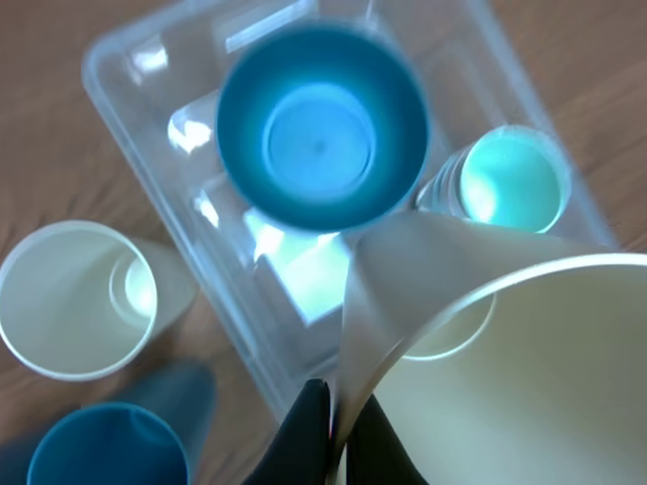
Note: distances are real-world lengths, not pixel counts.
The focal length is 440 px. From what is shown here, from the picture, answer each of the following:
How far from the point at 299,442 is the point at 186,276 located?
1.238 feet

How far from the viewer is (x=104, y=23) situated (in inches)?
16.78

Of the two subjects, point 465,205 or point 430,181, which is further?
point 430,181

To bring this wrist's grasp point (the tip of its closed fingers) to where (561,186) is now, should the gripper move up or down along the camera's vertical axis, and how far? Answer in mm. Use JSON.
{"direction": "up", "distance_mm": 73}

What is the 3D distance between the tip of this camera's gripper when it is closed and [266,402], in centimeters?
35.8

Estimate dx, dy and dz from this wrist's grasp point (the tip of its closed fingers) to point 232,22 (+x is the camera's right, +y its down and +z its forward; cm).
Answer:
(-7.1, -19.8, 23.3)

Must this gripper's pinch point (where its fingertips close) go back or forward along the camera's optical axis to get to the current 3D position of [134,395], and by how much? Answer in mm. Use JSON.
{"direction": "forward", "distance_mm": 201}

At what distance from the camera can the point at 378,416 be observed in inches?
2.96

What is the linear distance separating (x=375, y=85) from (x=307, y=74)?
0.060 metres

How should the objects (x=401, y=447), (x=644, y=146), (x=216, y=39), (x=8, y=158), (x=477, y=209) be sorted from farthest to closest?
(x=644, y=146) > (x=8, y=158) > (x=477, y=209) > (x=216, y=39) > (x=401, y=447)

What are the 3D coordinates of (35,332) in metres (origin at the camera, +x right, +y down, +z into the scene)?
(-0.177, 0.055, 0.274)

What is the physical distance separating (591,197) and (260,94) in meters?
0.359

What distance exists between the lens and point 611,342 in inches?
4.97

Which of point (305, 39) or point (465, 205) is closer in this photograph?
point (465, 205)

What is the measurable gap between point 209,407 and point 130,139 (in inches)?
8.96

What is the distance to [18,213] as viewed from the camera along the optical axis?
0.416m

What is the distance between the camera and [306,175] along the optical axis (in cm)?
40.3

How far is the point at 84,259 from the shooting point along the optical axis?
1.049 feet

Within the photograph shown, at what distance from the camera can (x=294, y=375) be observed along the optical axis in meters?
0.429

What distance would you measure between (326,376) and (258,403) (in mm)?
71

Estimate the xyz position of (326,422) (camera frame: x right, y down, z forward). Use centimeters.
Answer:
(0.1, 3.3, 7.9)

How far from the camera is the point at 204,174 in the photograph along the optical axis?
42.7 centimetres

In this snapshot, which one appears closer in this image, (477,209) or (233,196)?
(477,209)

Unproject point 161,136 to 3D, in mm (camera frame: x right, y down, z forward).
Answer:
(-155, -101, 424)

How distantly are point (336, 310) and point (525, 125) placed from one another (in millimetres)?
234

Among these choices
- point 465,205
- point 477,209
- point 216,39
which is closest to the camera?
point 465,205

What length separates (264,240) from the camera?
428mm
